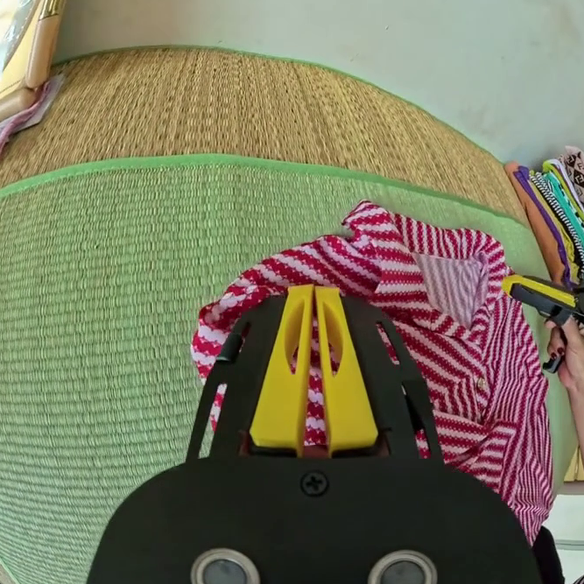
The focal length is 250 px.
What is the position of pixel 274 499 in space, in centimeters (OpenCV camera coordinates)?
(-0.5, 4.6, 4.3)

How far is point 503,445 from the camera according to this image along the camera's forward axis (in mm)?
227

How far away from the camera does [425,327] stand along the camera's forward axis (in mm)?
236

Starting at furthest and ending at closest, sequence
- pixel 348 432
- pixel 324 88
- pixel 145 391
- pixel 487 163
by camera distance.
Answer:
pixel 487 163, pixel 324 88, pixel 145 391, pixel 348 432

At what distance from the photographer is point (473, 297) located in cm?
29.4

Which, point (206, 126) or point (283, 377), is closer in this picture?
point (283, 377)

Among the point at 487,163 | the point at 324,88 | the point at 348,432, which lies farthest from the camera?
the point at 487,163

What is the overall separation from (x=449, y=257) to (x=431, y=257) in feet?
0.143

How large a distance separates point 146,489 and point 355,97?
1.822ft

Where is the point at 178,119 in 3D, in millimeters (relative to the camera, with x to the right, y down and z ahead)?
(-140, -204, 237)

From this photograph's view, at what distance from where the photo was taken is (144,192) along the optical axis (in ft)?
0.664

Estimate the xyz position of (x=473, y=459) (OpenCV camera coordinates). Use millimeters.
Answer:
(218, 206, 206)

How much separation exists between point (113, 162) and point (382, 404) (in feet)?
0.983

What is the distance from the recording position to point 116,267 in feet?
0.588

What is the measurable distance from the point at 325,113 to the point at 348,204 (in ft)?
0.588

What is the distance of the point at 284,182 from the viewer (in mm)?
256

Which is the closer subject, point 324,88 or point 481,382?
point 481,382

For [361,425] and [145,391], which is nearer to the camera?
[361,425]

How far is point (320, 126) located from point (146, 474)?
1.437 ft

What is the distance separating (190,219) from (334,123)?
0.884 feet

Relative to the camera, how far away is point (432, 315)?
0.239 m

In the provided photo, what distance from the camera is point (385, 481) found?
4.4cm

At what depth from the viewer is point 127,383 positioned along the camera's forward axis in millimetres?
159
